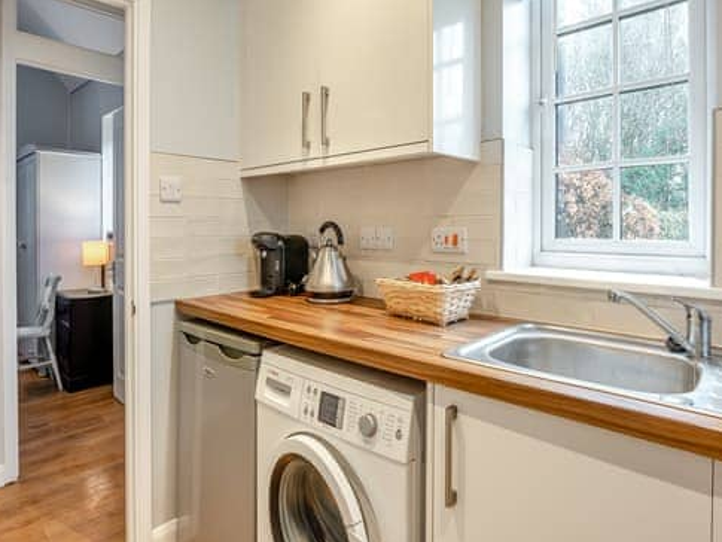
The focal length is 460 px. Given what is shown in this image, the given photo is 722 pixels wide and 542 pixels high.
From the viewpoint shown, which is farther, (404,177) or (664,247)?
(404,177)

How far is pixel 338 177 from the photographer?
204cm

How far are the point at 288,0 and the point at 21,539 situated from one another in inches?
93.4

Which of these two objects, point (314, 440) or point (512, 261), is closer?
point (314, 440)

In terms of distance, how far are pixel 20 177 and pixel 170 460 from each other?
3.86 meters

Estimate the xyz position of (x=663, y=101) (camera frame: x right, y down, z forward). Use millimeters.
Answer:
(942, -529, 1394)

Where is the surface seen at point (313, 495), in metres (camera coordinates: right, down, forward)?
(-0.14, 0.66, 1.42)

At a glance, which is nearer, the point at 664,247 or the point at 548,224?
the point at 664,247

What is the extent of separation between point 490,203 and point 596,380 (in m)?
0.63

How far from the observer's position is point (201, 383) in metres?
1.65

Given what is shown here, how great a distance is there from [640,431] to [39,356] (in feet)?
14.2

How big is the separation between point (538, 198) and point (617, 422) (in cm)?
104

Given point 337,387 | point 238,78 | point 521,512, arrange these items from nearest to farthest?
1. point 521,512
2. point 337,387
3. point 238,78

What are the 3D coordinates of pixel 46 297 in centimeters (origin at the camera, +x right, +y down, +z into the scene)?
(-242, 19, 356)

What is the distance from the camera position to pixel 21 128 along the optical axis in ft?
16.4

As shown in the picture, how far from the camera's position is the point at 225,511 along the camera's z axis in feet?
5.10

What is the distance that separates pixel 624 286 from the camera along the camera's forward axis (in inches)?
50.7

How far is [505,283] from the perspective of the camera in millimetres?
1530

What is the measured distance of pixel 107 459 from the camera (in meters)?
2.54

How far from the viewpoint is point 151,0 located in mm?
1665

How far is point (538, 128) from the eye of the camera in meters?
1.64

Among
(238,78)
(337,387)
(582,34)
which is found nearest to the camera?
(337,387)

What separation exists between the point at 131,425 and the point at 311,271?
871mm
